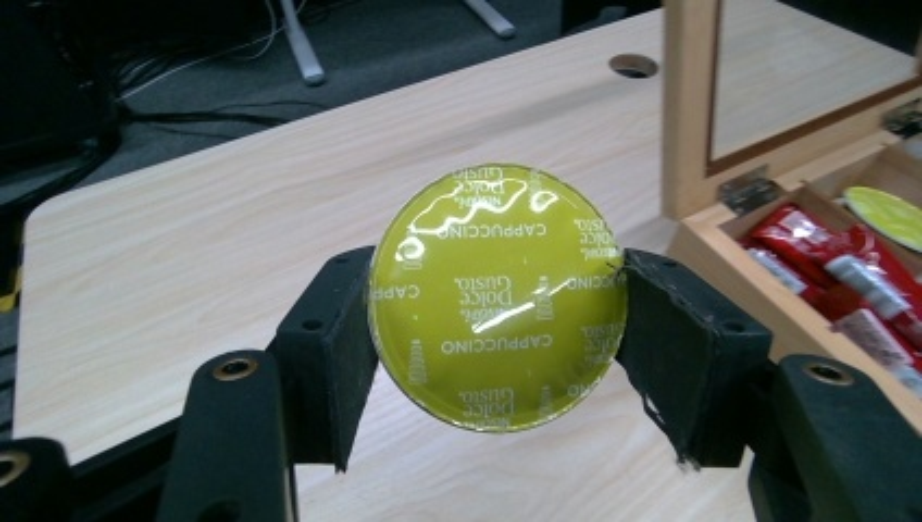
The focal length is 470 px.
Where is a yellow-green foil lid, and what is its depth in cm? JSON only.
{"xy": [496, 290], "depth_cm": 8.3}
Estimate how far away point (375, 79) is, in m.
1.740
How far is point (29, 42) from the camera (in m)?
1.271
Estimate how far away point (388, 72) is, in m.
1.767
